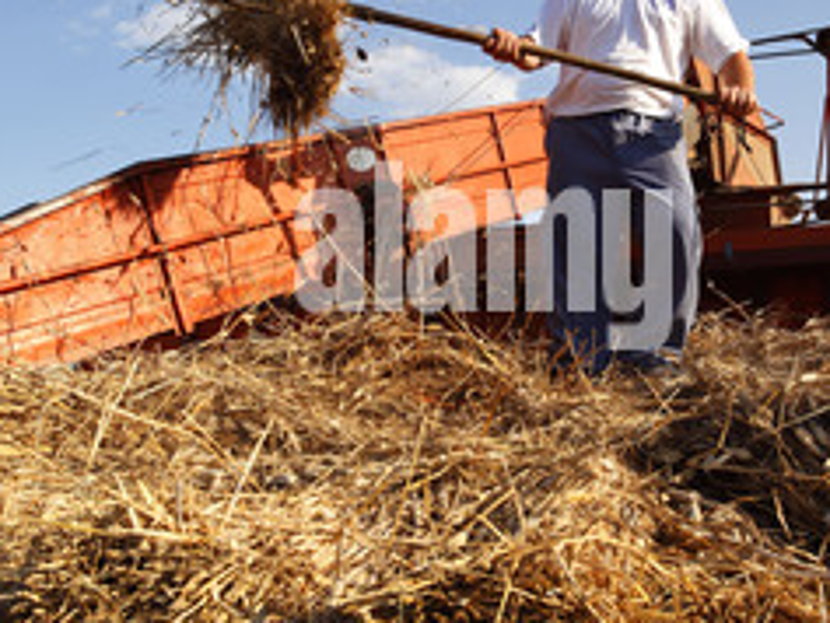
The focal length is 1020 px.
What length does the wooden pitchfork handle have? 1.39m
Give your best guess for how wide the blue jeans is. 0.50m
